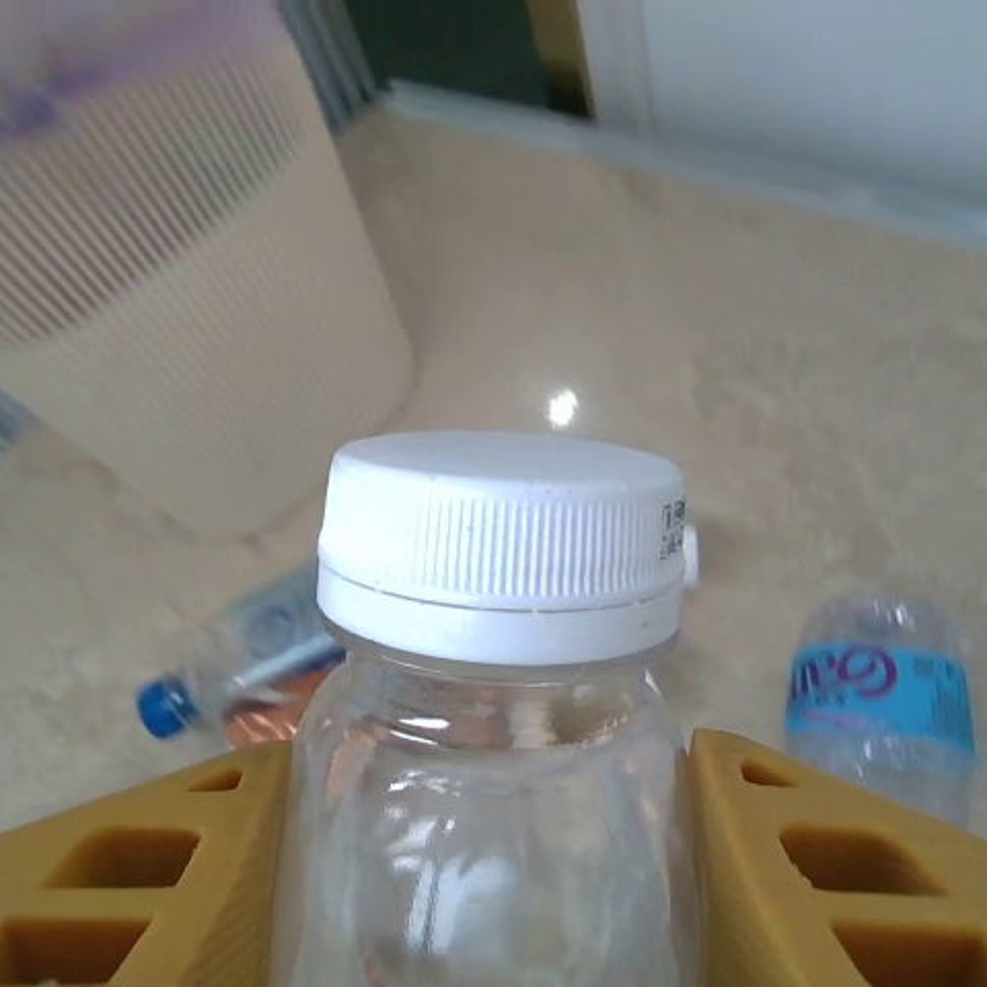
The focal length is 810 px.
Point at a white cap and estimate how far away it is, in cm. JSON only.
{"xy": [504, 541], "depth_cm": 7.2}
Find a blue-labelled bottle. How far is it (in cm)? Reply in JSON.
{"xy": [881, 702], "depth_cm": 32.5}
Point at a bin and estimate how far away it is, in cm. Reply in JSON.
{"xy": [140, 288], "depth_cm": 36.7}
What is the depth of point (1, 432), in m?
0.71
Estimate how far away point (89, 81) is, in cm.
30.4
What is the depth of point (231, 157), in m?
0.37
